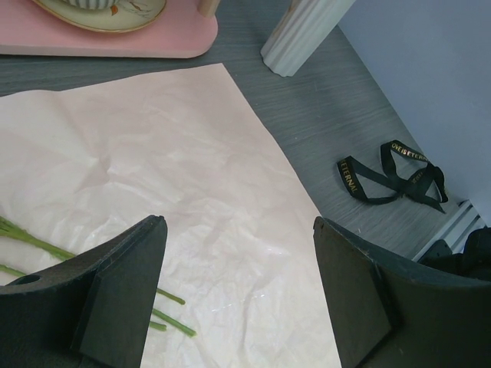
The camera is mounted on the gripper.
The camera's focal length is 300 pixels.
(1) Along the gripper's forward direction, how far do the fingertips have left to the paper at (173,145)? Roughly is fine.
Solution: Depth-wise, along the approach, the paper lies in front of the fingers by 0.22 metres.
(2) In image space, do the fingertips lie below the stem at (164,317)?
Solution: No.
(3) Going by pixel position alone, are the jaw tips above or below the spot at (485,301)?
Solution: The jaw tips appear above the spot at (485,301) in the camera image.
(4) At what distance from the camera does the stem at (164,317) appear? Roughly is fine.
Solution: The distance between the camera and the stem at (164,317) comes out to 0.32 metres.
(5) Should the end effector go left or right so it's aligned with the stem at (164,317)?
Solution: Aligning the TCP with the stem at (164,317) requires a shift to the left.
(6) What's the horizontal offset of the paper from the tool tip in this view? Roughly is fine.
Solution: The sideways correction needed to align the end effector with the paper is 0.09 metres to the left.
